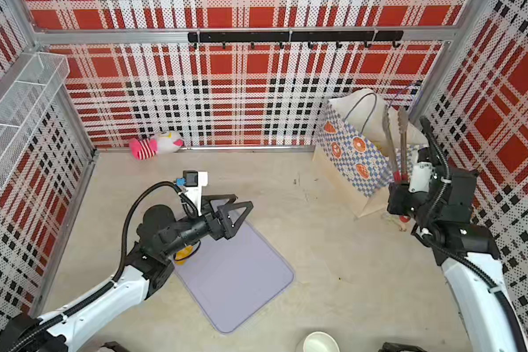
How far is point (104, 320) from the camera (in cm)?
50.7
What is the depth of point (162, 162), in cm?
120.4
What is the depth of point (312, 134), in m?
1.261
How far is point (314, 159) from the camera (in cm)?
118.5
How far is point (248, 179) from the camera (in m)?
1.144
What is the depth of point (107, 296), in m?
0.516
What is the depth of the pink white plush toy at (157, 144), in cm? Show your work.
Real size ≈ 18.8 cm
Edges: (131, 150), (183, 139)
Apparent size = √((183 - 131)² + (150 - 139)²) = 53 px
Focal length ≈ 320 px
Distance = focal length · real size / apparent size = 320 · 18.8 / 53 = 113.5 cm
